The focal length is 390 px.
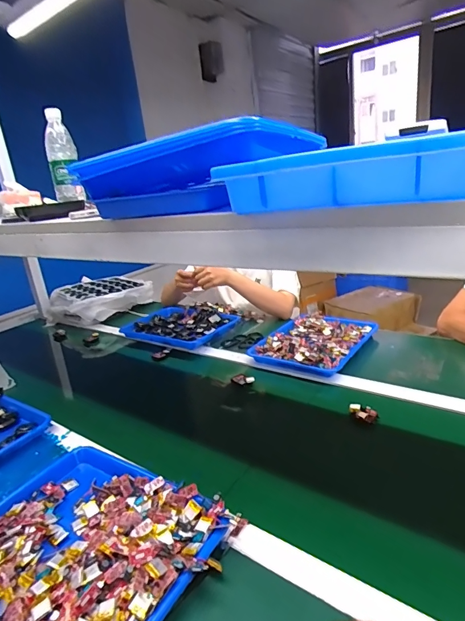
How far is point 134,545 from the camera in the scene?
0.438 metres

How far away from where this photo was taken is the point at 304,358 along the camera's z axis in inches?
34.10

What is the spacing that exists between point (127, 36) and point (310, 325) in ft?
6.300

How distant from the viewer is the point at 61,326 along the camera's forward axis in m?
1.489

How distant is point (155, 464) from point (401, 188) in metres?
1.180

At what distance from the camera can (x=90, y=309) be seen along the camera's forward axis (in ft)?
4.208

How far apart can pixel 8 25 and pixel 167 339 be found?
1.141 m

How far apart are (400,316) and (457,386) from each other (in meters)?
1.388

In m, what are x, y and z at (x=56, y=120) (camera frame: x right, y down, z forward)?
(-0.378, -0.406, 0.825)

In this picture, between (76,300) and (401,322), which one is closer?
(76,300)

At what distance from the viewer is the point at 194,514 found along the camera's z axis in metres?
0.503

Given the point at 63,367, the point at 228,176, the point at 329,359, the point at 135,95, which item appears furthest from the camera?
the point at 135,95

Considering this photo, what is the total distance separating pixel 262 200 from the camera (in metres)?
0.332

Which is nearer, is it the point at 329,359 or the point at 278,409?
the point at 329,359

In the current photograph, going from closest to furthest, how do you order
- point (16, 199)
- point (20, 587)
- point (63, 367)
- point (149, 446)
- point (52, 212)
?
point (20, 587) < point (52, 212) < point (16, 199) < point (149, 446) < point (63, 367)

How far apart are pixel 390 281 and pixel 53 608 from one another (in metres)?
2.737

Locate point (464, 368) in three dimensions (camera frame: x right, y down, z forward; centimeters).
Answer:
(57.6, 14.4, 95.8)

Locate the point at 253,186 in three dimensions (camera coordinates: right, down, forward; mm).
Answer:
(18, -104, 326)

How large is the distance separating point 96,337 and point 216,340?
40.1 centimetres

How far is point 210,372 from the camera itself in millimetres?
1238

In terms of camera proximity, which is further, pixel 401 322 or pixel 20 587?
pixel 401 322

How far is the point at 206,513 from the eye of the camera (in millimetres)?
505

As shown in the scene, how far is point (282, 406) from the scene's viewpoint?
58.39 inches
